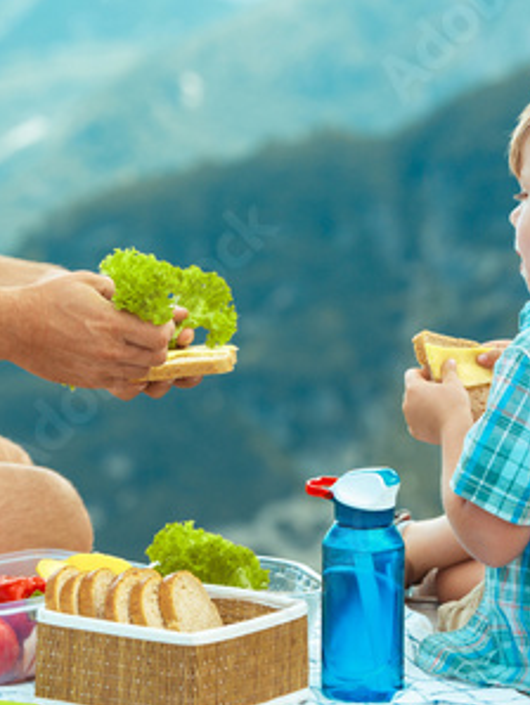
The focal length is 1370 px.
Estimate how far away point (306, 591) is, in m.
2.850
